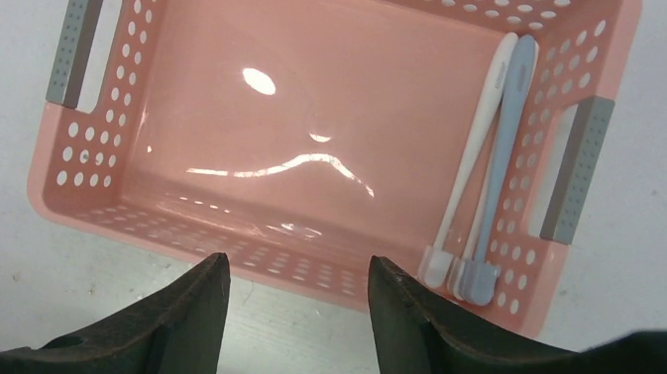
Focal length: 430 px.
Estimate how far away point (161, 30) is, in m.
0.31
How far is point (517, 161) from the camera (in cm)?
27.6
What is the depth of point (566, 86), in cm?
25.0
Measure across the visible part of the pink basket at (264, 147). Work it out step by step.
Physical span ≈ 30.0 cm
Edges: (52, 73), (597, 158)
Apparent span = sqrt((597 - 52)^2 + (158 - 73)^2) = 552 px
